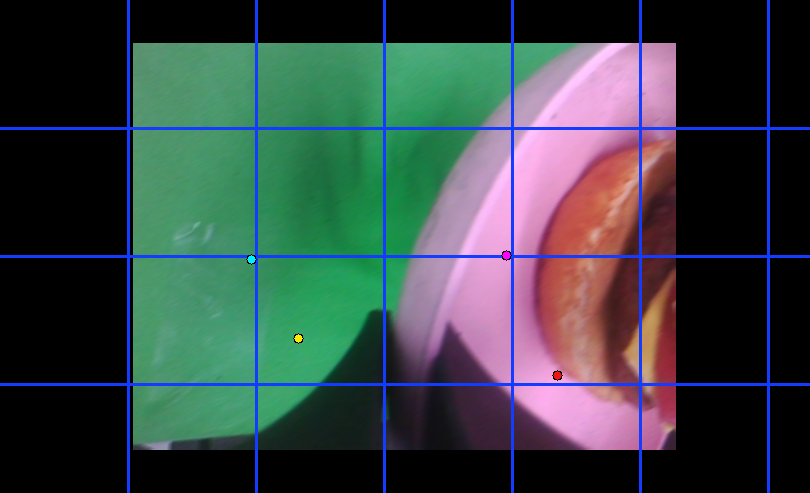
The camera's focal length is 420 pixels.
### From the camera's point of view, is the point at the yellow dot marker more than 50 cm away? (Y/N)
N

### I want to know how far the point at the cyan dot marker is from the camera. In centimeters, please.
25.0 cm

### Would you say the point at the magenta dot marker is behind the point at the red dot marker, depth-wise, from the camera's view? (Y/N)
N

